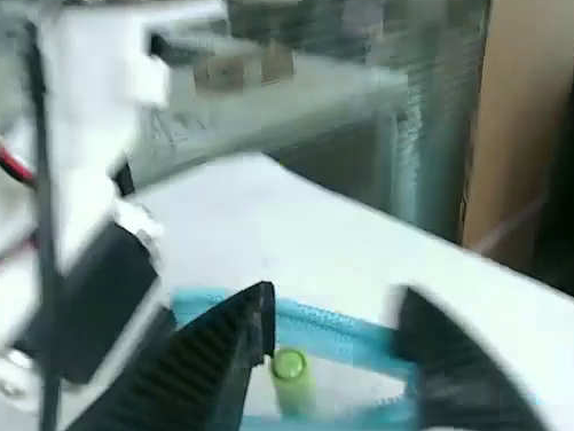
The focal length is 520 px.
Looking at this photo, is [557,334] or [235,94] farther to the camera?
[235,94]

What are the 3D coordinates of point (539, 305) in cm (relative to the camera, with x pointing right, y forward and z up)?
(22.4, 45.0, -8.0)

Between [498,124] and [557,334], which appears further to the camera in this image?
[498,124]

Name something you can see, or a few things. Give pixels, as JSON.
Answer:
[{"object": "green cylindrical marker", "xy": [289, 376]}]

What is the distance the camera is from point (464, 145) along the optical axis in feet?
3.991

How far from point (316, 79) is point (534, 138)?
2.695 feet

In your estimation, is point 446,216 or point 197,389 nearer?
point 197,389

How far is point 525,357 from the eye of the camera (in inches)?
15.65

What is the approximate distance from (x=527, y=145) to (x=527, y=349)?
112.1cm

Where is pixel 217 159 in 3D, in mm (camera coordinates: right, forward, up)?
(-102, 758, 81)

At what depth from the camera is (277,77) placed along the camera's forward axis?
0.824m

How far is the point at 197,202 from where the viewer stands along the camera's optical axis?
64.0 cm

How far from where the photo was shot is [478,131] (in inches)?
47.17

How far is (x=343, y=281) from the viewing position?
0.489 meters

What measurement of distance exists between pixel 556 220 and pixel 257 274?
1.543m

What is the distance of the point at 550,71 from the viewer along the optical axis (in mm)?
1330

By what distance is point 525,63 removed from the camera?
1234mm

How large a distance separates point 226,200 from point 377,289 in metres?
0.247
